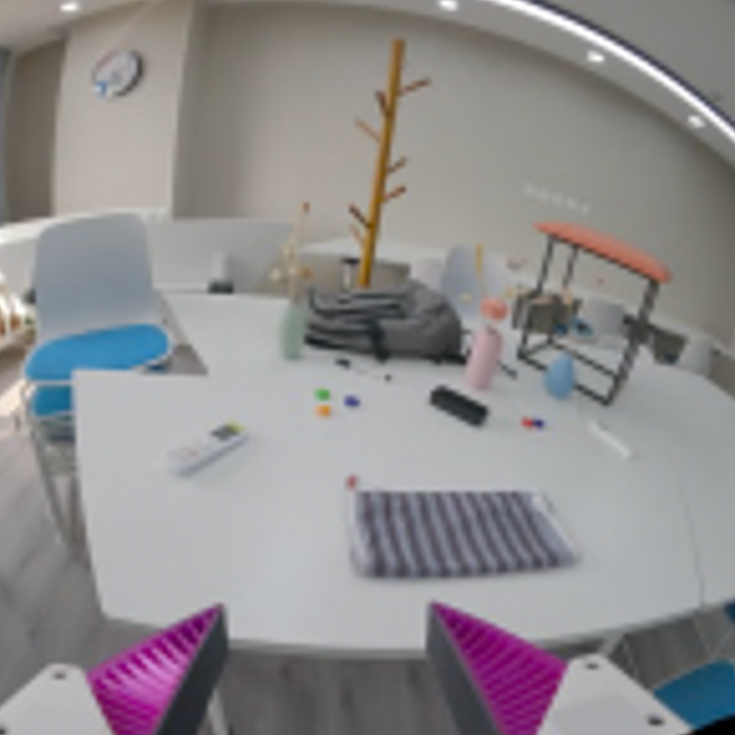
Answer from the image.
I'd like to know the distance between the towel near (458, 529) and the white table near (271, 580). (Unit: centimetres)
28.5cm.
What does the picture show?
A robot gripper faces a white table holding a striped cloth, a grey bag, a bottle and other small items, with chairs and a wooden stand around the room.
How distant is the surface at (347, 372) from the point near (458, 408) (centimetres)?
28.8cm.
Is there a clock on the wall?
Yes, there is.
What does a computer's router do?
Directs data between networks.
how far past the white table near (271, 580) is the surface at (296, 468), depth-wise
(Unit: centimetres)
21.4cm.
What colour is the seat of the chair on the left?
The seat is bright blue.
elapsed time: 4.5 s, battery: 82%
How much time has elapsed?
The elapsed time is 4.5 s.
